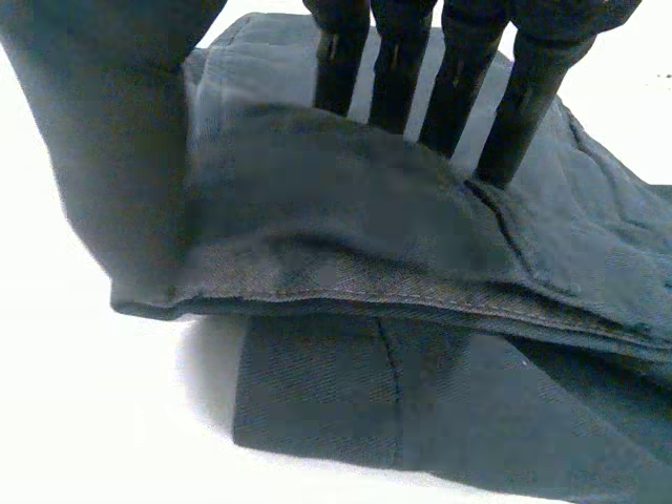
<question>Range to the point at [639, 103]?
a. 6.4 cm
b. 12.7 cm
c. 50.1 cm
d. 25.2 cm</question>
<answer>c</answer>
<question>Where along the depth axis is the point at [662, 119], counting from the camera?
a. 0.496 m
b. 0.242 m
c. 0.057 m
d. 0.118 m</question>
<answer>a</answer>
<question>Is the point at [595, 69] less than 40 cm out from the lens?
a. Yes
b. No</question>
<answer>b</answer>
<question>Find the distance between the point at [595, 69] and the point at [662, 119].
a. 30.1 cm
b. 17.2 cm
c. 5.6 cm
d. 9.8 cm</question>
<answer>d</answer>
